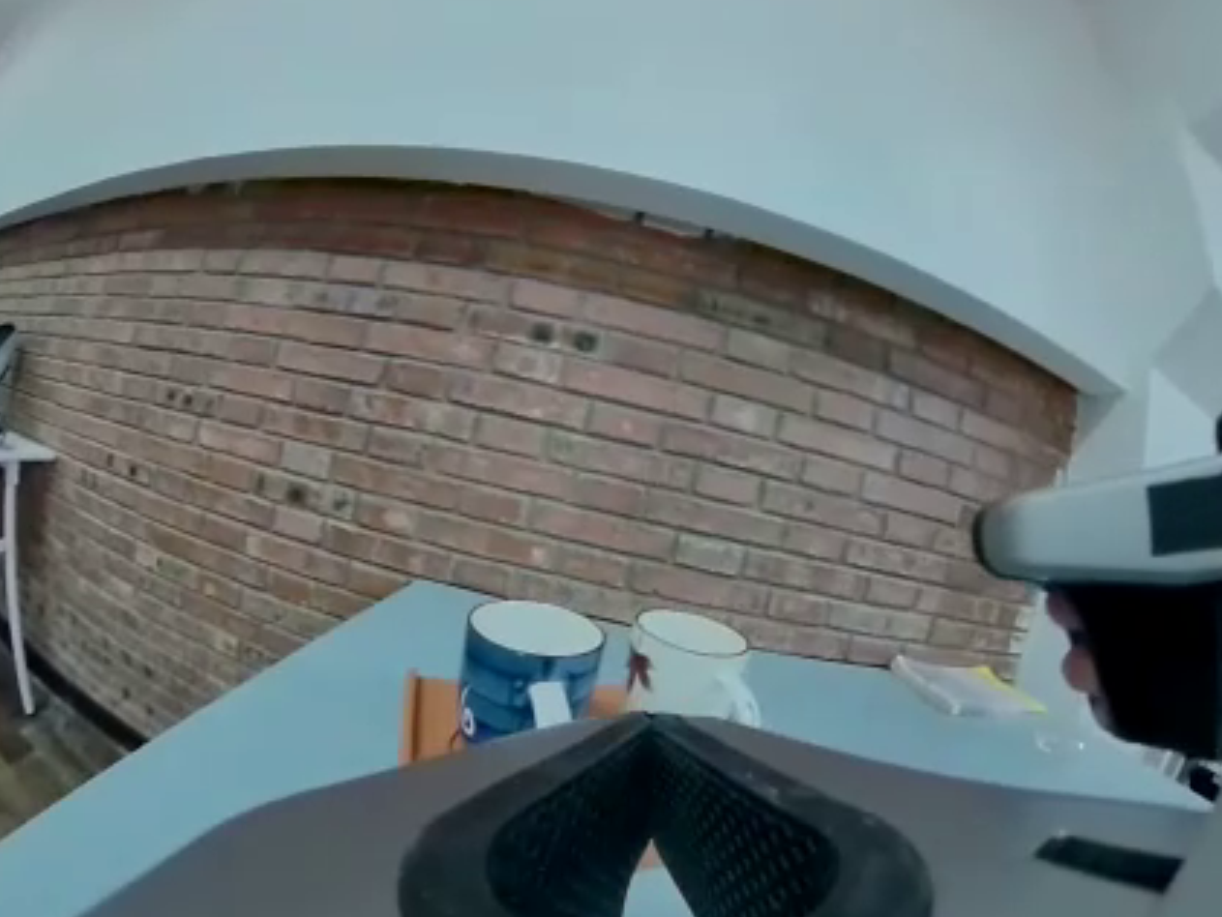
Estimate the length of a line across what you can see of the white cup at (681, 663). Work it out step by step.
Actual size ~ 7.2 cm
Opposite edges: (630, 656), (745, 672)
Apparent size = sqrt((745 - 630)**2 + (672 - 656)**2) = 116 px
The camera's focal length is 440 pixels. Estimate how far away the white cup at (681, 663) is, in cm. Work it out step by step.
Depth = focal length * actual size / apparent size = 440 * 7.2 / 116 = 27.3 cm
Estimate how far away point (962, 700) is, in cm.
57.3
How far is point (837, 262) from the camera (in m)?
0.610
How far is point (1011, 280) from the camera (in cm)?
55.4
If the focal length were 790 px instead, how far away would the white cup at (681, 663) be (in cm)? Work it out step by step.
Depth = focal length * actual size / apparent size = 790 * 7.2 / 116 = 49.0 cm
